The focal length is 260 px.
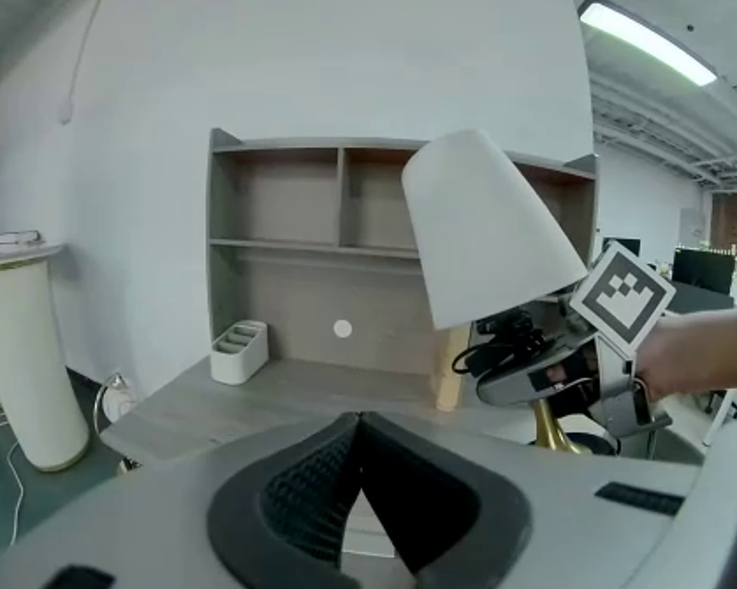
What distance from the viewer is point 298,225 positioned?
672mm

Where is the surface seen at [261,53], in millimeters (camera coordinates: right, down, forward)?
(-299, -698, 566)

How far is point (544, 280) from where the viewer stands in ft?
0.656

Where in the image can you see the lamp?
[489, 227]

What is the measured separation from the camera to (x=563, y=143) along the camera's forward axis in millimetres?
583

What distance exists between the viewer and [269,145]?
1.671 feet

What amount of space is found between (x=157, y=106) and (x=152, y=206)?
0.346 m

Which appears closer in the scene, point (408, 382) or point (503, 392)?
point (503, 392)

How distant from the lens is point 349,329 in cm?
72.9

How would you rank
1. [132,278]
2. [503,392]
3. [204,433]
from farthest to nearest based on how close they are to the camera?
[132,278] > [204,433] > [503,392]

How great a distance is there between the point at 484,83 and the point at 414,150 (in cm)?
34.8

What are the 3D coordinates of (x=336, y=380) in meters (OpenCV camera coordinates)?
(-0.081, 0.227, 0.674)

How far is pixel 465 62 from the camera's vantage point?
0.551 meters

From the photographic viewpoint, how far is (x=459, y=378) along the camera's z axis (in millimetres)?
580

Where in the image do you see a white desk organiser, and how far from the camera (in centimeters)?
[238, 352], 62.4 centimeters

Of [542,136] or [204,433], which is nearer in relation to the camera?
[204,433]

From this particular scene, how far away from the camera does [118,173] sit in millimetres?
667

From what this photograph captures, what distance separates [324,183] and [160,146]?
584mm

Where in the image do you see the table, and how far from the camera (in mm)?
[259, 398], 560 mm

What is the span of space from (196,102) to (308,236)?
570 mm
